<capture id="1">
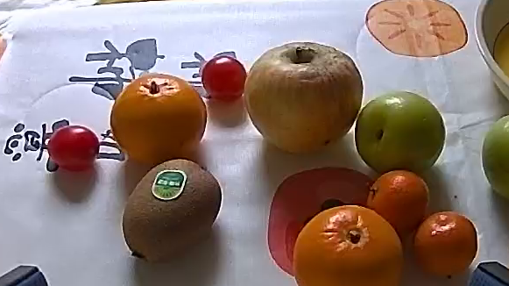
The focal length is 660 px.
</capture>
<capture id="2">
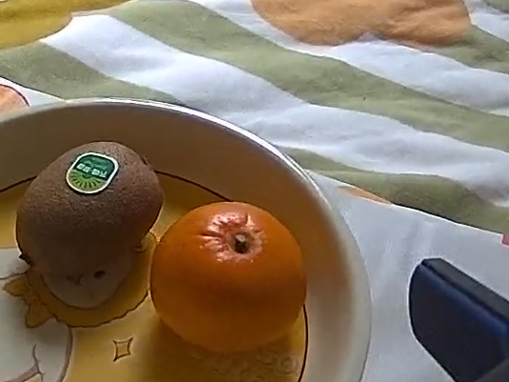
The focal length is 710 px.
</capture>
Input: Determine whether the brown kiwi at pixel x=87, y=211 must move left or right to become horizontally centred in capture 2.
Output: Right.
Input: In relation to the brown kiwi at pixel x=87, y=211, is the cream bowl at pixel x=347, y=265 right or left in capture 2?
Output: Right.
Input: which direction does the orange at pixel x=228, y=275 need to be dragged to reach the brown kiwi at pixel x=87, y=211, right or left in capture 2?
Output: Left.
